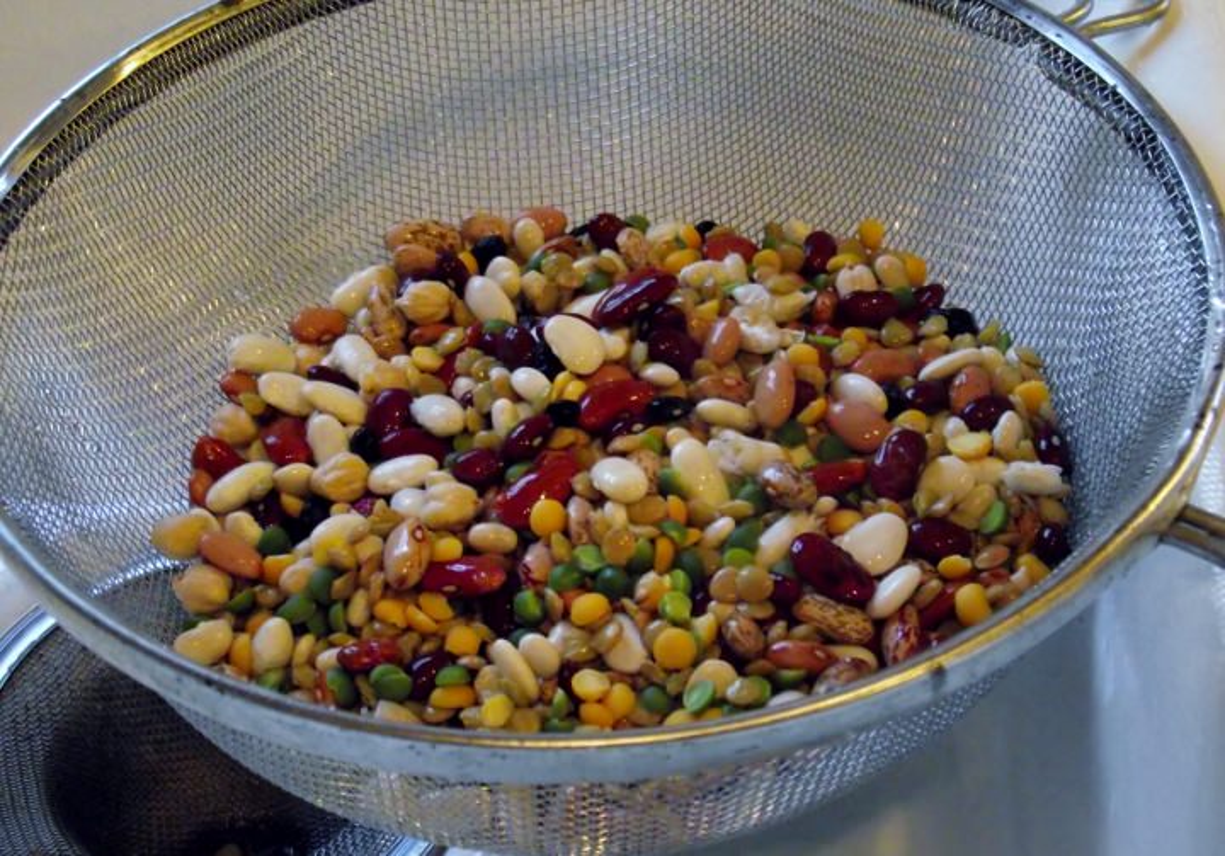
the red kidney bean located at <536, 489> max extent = 0.017m
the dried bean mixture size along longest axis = 0.167m
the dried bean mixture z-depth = 0.382m
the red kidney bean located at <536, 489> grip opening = 0.008m
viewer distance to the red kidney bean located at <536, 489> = 0.383m
